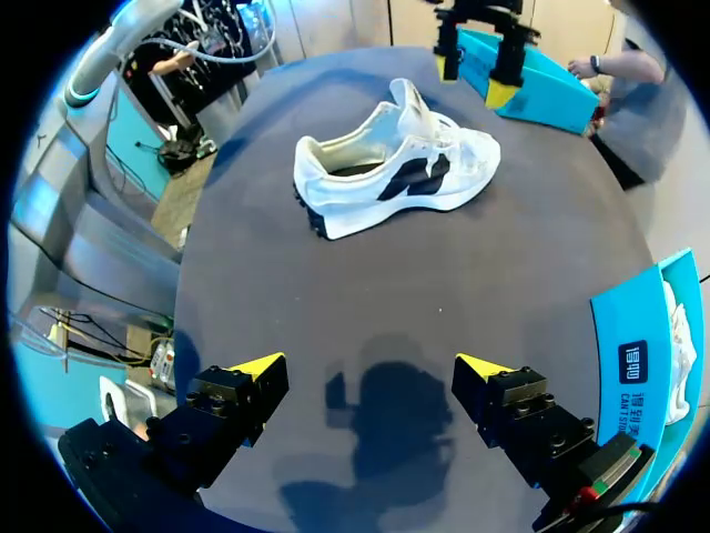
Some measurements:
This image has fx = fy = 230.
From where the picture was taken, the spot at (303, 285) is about 27.6 centimeters away.
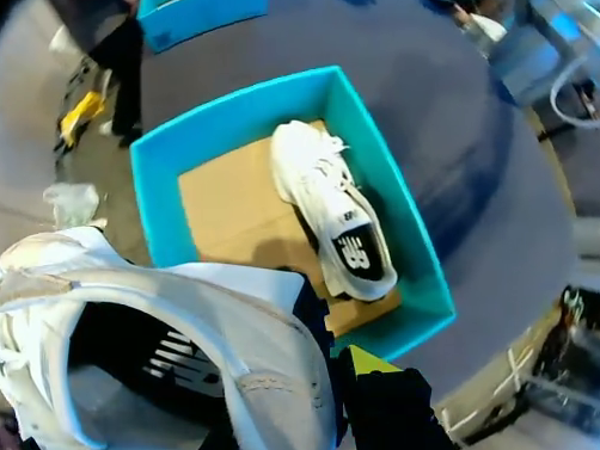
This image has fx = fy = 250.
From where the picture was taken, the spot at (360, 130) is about 31.7 centimeters away.
